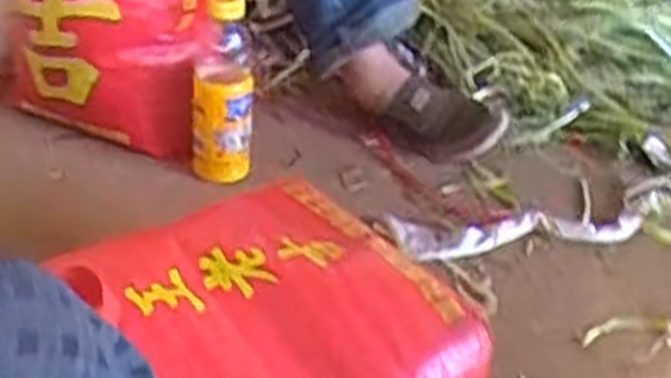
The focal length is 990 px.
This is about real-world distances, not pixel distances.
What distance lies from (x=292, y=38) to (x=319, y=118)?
219mm

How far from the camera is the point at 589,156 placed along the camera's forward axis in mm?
1300

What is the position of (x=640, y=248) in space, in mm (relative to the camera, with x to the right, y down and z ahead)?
(336, 67, 1133)

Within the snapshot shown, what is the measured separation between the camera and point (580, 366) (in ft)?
3.140

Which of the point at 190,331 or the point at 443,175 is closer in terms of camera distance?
the point at 190,331

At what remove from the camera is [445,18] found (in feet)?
4.343

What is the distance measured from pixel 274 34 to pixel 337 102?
28.5 centimetres

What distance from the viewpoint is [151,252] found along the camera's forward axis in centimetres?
80.0

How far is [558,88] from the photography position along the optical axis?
1.335 m

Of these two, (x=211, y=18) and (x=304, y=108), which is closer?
(x=211, y=18)

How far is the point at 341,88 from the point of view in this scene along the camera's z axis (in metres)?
1.279

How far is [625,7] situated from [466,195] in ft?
1.340

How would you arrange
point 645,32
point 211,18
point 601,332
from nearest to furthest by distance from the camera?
1. point 601,332
2. point 211,18
3. point 645,32

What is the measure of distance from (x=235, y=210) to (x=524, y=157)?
0.529 metres

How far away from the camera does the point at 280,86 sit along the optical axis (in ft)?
4.568

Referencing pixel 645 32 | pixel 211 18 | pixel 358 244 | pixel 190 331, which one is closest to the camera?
pixel 190 331

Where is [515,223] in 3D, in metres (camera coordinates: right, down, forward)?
(0.201, 0.039, 1.140)

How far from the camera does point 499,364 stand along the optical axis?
0.929 m

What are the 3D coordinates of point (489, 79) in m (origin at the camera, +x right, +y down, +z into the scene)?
(0.200, -0.143, 1.330)

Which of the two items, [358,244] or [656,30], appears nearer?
[358,244]

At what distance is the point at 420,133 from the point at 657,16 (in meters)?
0.420

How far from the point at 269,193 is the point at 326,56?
0.367 metres

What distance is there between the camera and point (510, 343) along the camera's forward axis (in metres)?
0.961
